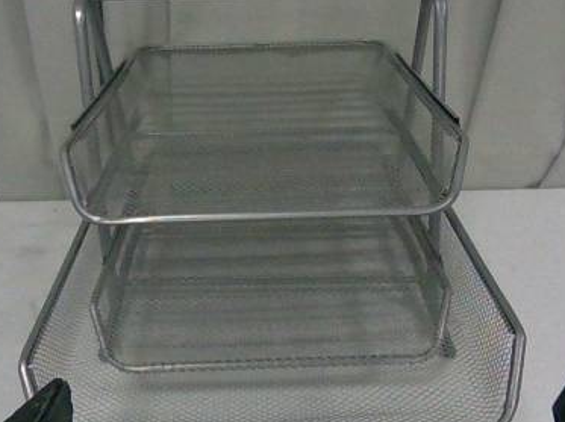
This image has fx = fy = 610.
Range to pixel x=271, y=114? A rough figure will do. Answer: 67 centimeters.
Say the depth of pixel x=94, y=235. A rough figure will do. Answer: 42 centimeters.
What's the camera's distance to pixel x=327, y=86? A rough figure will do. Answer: 66 centimeters.
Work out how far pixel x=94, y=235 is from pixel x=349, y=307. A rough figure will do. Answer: 24 centimeters.
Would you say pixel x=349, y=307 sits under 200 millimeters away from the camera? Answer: No.
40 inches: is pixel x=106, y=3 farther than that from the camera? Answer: No.
